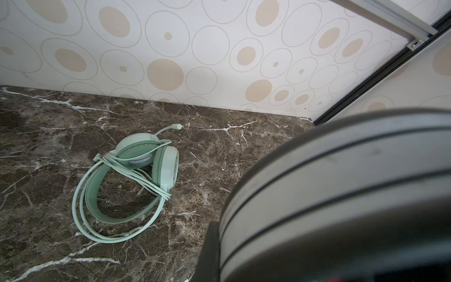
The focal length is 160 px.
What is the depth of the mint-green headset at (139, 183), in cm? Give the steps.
Real size ≈ 18.8 cm
Opposite edges: (95, 156), (165, 200)
Size in pixels = √((165 - 95)² + (200 - 156)²) = 83 px
Distance from the camera = focal length · real size / size in pixels = 160 · 18.8 / 83 = 36.2 cm
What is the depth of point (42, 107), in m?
0.41
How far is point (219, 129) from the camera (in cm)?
57.0
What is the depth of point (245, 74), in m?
0.53
